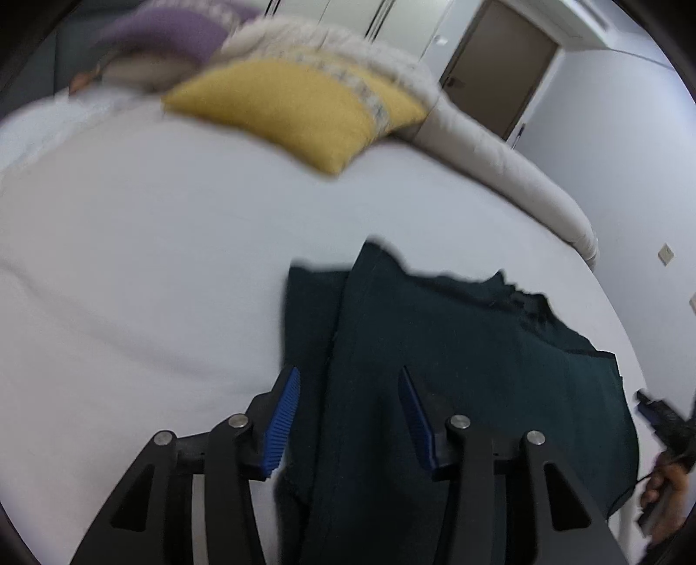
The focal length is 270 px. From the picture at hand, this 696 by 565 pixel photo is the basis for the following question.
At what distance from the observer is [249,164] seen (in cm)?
28.3

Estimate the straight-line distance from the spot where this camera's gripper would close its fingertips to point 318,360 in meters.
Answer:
0.021

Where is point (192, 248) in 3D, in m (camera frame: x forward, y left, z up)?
(0.177, 0.119, 0.039)

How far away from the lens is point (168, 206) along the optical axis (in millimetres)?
195

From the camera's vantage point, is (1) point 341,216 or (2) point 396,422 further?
(1) point 341,216

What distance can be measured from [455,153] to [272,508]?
0.719m

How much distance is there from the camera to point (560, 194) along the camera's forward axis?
1.878 feet

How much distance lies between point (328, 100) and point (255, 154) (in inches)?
5.85

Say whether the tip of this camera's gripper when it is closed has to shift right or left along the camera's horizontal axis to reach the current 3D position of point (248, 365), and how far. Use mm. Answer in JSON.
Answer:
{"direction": "left", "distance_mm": 56}

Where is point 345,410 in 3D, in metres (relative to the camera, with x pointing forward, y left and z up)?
(0.125, 0.001, -0.055)

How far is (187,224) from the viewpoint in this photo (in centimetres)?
19.0

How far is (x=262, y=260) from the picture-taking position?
0.193 m

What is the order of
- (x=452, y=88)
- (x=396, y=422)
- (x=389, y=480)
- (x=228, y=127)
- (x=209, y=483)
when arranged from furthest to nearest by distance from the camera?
(x=452, y=88) → (x=228, y=127) → (x=396, y=422) → (x=389, y=480) → (x=209, y=483)

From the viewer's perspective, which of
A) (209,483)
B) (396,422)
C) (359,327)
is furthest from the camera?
(359,327)

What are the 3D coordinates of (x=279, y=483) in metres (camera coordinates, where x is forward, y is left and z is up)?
(0.103, 0.033, -0.089)

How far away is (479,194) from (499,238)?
193mm

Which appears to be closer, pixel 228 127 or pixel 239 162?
pixel 239 162

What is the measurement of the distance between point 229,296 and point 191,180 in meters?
0.168

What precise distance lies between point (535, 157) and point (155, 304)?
257.1 centimetres

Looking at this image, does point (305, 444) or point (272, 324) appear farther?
point (272, 324)

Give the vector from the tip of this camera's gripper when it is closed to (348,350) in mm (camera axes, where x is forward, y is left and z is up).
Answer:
(15, -1, 6)

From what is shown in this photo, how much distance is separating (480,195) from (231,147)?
514 millimetres

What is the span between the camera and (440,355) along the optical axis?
16.7 cm

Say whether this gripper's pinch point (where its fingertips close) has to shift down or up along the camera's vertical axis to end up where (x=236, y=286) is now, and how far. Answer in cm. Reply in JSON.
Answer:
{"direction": "up", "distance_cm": 4.4}

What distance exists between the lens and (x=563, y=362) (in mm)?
215

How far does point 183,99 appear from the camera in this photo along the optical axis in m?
0.321

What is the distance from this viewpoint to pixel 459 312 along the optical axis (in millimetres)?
202
